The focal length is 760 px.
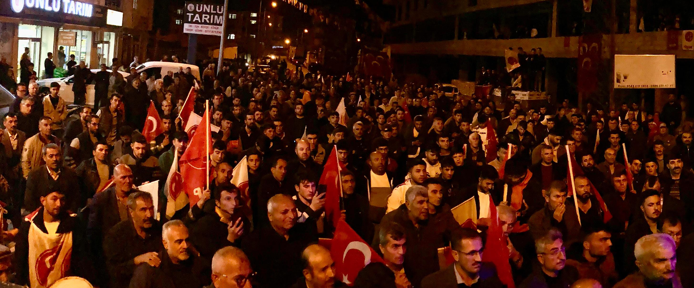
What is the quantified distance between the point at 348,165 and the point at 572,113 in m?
10.0

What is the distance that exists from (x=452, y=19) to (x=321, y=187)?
48.8 meters

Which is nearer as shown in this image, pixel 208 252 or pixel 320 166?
pixel 208 252

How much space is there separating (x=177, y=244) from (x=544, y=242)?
2292 millimetres

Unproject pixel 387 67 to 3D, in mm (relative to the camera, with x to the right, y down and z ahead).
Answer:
(1149, -2117, 21228)

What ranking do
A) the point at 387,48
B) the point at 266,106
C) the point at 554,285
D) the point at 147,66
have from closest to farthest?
the point at 554,285 → the point at 266,106 → the point at 147,66 → the point at 387,48

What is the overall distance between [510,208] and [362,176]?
3134 millimetres

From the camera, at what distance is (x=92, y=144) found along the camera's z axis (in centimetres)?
998

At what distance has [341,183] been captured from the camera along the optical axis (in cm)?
783

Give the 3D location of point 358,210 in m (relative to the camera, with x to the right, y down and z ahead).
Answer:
(0.13, 0.69, 7.91)

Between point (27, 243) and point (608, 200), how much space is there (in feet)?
17.4

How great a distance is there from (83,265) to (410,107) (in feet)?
39.5

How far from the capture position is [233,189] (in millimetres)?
5860

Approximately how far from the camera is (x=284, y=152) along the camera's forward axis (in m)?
9.28

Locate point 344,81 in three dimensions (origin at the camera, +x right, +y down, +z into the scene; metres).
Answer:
(-0.05, -2.09, 25.80)

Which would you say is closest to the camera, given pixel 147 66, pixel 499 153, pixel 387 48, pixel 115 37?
pixel 499 153

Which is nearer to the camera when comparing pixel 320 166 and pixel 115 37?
pixel 320 166

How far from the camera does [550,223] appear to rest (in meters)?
6.43

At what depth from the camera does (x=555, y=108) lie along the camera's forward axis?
946 inches

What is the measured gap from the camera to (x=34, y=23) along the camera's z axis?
2860 centimetres

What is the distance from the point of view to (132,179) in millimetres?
6807

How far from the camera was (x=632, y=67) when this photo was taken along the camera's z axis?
15.4m

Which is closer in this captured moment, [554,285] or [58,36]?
[554,285]
